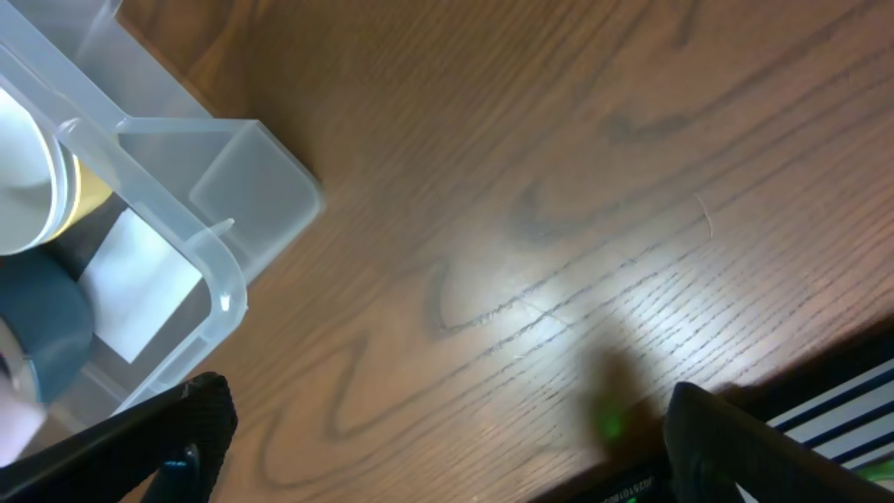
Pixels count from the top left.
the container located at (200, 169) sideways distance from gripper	16.0 cm left
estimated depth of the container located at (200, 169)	29.5 cm
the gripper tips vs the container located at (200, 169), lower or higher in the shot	lower
